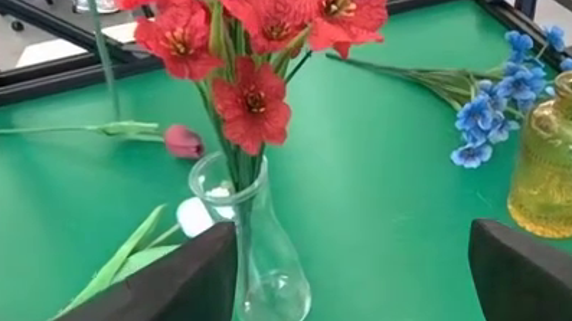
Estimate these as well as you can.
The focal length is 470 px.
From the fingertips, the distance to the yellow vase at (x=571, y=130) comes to 28 cm.
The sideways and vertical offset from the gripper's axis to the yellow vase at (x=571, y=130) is 18 cm right and 3 cm down.
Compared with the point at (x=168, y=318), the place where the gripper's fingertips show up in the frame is higher.
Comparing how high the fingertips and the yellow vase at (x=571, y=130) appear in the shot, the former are lower.
